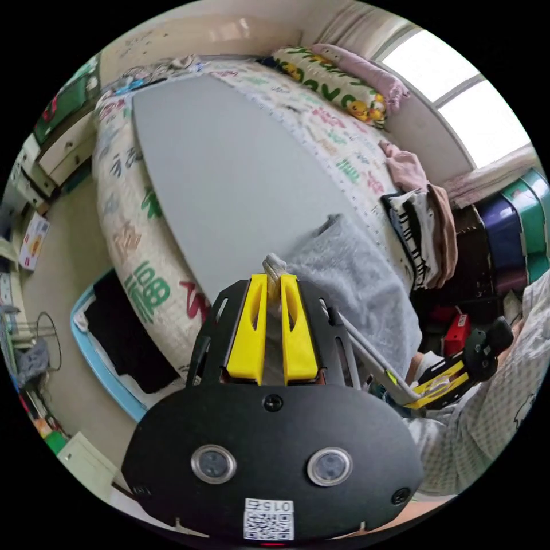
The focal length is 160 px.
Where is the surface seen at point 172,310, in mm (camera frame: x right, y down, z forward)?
(-197, 58, 269)

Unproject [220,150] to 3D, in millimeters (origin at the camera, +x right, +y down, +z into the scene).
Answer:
(-146, -343, 335)

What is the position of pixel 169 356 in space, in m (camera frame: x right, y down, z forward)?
(-0.220, 0.159, 0.271)

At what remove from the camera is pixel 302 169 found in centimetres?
40.1

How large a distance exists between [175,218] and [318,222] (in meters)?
0.33

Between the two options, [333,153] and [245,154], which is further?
[333,153]

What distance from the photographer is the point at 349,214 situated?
1.395 feet

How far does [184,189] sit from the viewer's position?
295 millimetres

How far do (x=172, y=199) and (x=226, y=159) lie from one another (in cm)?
17.3

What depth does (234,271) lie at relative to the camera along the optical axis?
0.990 feet

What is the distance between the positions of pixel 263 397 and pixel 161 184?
17.19 inches

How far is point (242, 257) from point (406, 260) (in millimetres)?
631

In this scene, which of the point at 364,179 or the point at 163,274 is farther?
the point at 364,179

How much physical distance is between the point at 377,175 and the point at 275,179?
1.926 feet

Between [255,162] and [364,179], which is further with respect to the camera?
[364,179]

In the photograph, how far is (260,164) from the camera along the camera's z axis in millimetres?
359

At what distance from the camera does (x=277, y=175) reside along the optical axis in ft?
1.21

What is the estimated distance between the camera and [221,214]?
1.022ft

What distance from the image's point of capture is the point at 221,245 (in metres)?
0.30

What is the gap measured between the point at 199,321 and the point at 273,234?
0.773 ft

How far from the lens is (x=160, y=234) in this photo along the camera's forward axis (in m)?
0.28
